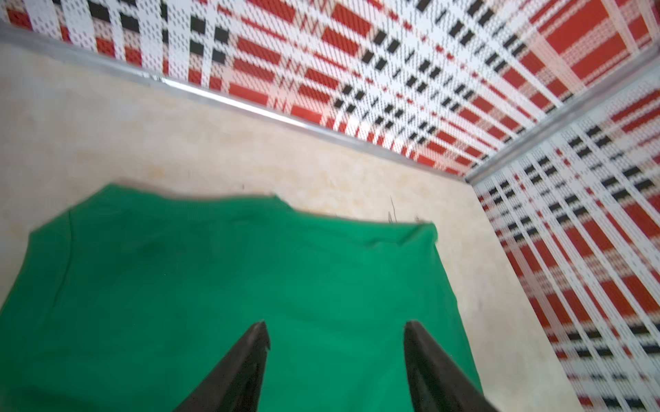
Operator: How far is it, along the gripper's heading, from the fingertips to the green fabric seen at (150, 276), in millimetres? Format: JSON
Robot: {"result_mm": 109}
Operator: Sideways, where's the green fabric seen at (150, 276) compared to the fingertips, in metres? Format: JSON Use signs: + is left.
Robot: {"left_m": 0.174}
